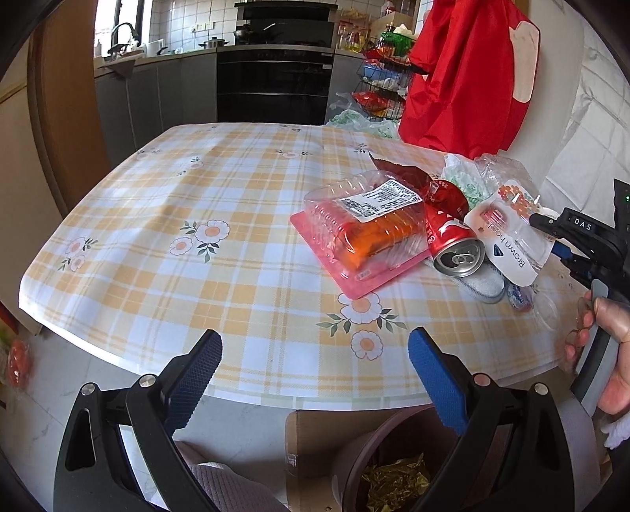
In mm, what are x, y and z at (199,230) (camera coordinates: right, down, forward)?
(-126, -34, 246)

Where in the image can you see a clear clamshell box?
(366, 221)

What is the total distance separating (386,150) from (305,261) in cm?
39.4

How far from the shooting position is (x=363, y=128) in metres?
1.074

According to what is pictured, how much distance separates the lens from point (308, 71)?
55.87 inches

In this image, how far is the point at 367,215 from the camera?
0.211 meters

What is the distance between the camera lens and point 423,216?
21.8 cm

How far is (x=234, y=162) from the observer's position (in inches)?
14.37

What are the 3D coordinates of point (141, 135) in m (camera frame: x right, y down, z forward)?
(-1.101, -0.810, 1.108)

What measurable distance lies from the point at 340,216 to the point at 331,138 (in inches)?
14.31

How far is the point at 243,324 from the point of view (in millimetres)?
181

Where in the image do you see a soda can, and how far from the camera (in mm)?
(453, 240), 185 mm

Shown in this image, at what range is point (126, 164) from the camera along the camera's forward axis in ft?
1.163

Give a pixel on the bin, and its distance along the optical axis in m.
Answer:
(354, 465), 0.191 m

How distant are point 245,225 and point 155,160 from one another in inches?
11.72

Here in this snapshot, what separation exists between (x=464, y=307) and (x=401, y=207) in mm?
125

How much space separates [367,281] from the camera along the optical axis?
8.68 inches

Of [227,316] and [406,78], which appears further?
[406,78]

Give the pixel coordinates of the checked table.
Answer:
(221,189)

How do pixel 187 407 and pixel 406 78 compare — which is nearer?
pixel 187 407

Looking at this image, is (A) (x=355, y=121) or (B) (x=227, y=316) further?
(A) (x=355, y=121)
